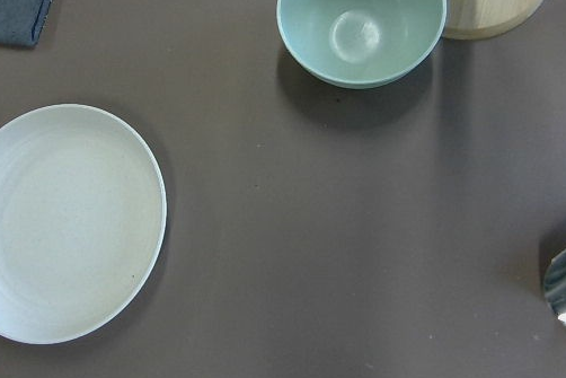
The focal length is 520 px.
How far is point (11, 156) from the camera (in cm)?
47.4
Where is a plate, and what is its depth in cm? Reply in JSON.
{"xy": [56, 217], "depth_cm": 46.4}
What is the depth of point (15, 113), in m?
0.503
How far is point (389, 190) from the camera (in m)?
0.427
